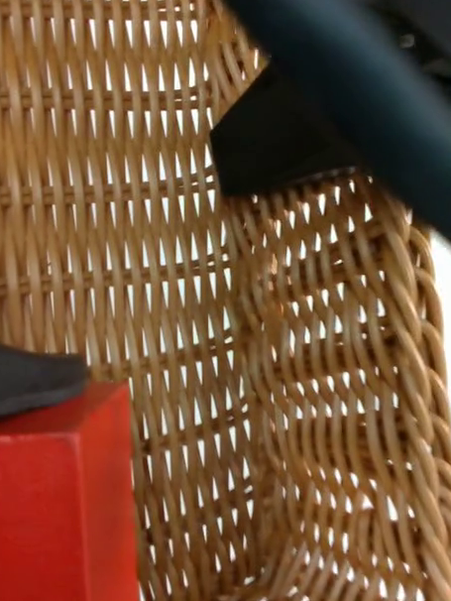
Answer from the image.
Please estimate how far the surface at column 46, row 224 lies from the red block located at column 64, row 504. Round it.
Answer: 11 centimetres
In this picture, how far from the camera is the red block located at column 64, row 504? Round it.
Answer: 8 centimetres
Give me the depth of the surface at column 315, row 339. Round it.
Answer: 17 centimetres
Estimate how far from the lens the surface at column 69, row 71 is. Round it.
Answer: 17 centimetres
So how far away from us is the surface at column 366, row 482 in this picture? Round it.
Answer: 16 centimetres
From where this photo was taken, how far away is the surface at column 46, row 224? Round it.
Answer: 17 centimetres
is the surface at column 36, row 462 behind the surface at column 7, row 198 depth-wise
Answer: nope
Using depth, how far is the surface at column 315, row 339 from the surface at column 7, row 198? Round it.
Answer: 9 centimetres
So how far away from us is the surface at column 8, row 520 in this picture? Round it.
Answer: 8 centimetres
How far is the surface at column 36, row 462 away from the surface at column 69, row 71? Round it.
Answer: 13 centimetres
